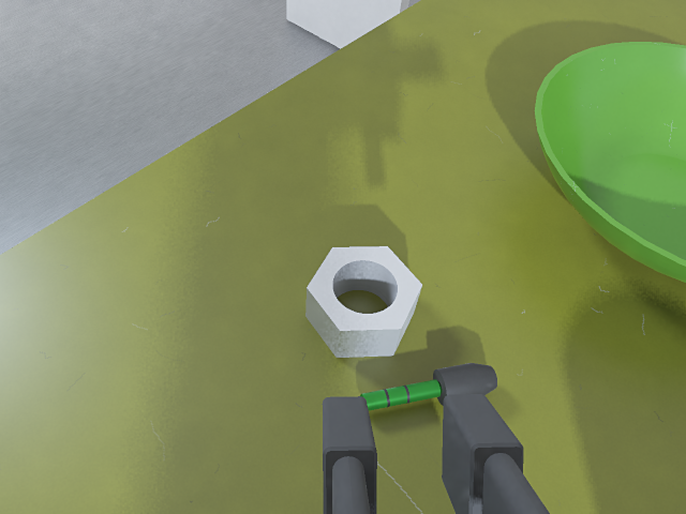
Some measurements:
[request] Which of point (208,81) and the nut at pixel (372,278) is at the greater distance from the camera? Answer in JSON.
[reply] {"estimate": "point (208,81)"}
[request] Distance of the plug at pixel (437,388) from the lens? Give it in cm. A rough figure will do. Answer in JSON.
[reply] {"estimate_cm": 21}
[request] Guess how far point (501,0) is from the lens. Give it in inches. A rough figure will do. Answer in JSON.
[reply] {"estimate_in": 16}
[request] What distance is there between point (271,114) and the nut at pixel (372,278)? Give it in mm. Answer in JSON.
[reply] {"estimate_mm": 124}
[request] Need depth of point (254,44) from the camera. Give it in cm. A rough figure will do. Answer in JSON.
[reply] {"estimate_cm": 145}
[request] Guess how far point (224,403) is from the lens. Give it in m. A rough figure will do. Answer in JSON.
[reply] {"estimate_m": 0.21}
